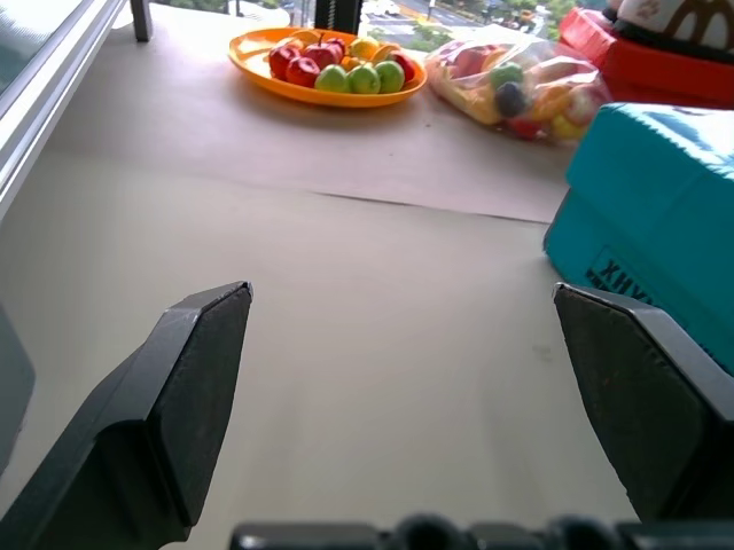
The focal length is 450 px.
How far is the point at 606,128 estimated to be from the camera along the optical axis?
0.718 ft

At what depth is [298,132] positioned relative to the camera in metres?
0.356

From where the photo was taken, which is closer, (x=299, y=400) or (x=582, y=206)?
(x=299, y=400)

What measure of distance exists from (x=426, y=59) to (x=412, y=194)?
0.776ft

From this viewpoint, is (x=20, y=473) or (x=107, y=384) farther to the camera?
(x=20, y=473)

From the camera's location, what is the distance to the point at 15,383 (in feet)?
0.458

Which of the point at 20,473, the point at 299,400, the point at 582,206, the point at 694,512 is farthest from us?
the point at 582,206

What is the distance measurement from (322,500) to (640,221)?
0.592 feet

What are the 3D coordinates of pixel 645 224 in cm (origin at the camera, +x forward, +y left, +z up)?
(20.4, -12.5, 2.4)

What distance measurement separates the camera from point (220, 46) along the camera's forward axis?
476 mm

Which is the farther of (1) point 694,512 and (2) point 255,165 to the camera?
(2) point 255,165

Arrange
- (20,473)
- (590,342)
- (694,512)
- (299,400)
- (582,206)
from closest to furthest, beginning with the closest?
(694,512) < (590,342) < (20,473) < (299,400) < (582,206)

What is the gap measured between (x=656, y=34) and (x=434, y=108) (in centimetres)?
19.4

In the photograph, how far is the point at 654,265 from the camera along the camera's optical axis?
202 millimetres

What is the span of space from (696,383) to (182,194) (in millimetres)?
259

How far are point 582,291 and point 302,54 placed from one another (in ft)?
1.285

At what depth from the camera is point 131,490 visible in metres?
0.060

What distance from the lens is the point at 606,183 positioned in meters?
0.223

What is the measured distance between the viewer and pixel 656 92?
38.7cm

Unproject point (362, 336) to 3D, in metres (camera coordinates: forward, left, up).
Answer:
(0.205, 0.003, -0.027)

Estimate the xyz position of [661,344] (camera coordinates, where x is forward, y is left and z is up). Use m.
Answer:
(0.070, -0.046, -0.011)

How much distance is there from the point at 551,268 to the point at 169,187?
23.2 cm

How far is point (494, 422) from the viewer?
18.2 centimetres
